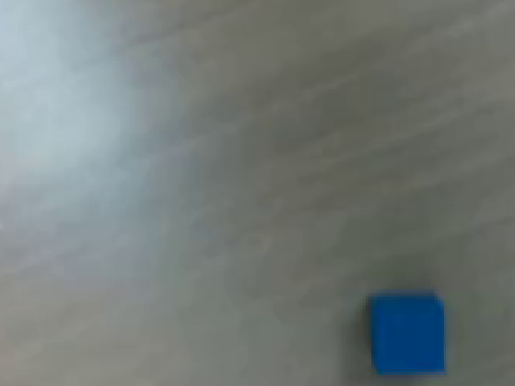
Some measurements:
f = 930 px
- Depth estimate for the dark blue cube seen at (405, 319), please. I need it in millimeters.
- 335 millimeters.
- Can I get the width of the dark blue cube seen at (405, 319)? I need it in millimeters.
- 26 millimeters.
